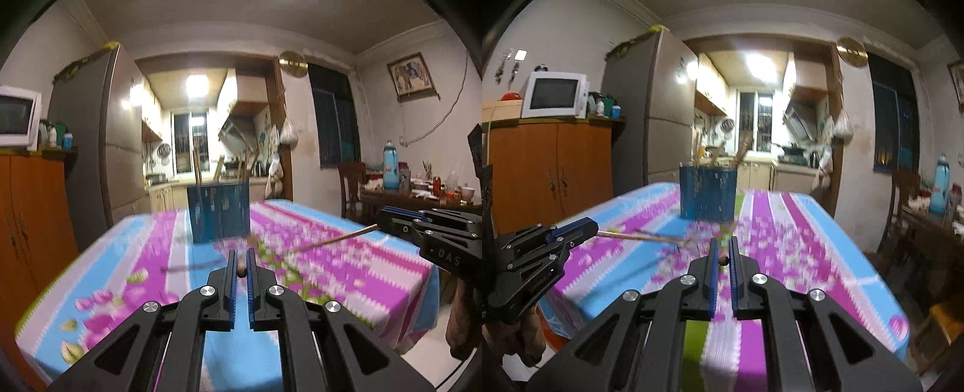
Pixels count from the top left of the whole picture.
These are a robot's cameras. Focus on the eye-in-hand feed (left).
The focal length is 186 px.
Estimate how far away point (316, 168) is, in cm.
176.5
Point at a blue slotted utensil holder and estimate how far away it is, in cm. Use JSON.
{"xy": [220, 211], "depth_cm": 42.1}
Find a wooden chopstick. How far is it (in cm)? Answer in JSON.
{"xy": [241, 270], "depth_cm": 11.8}
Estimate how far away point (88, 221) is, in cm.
77.7
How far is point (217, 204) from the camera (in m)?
0.416
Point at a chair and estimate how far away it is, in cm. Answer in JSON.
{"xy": [351, 187], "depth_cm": 184.9}
